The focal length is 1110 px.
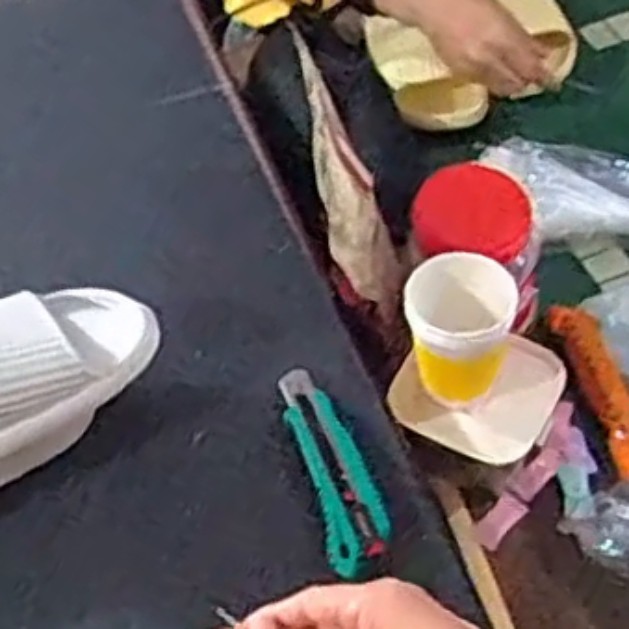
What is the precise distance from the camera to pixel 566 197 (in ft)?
3.06

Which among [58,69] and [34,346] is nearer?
[34,346]

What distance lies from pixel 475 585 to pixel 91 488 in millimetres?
263

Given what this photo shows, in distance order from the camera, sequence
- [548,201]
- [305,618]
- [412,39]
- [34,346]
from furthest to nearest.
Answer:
1. [412,39]
2. [548,201]
3. [34,346]
4. [305,618]

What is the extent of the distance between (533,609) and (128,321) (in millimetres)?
334

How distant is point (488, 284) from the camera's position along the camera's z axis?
75.2 centimetres

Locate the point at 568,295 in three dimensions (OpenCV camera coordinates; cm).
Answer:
(20.9, -1.6, 90.2)

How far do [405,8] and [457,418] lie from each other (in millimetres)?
413

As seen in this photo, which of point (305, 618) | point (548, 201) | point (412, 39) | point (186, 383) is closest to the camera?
point (305, 618)

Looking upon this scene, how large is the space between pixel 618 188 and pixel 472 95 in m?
0.17

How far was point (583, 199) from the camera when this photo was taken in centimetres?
93.5

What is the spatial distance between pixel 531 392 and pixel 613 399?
81 millimetres

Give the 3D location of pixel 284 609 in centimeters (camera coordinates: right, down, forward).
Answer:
(-1.4, 14.3, 53.8)

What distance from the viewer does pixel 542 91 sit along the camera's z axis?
1.02 meters

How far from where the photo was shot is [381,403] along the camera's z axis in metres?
0.78

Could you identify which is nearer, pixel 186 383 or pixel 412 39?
pixel 186 383

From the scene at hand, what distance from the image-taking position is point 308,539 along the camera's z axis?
2.201 ft

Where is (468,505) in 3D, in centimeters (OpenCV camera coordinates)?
(11.1, 13.8, 79.2)

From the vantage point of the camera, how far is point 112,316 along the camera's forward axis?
73.5 cm

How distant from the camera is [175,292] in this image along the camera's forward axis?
82.1cm

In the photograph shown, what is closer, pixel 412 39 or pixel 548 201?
pixel 548 201

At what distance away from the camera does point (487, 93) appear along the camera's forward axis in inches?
40.01
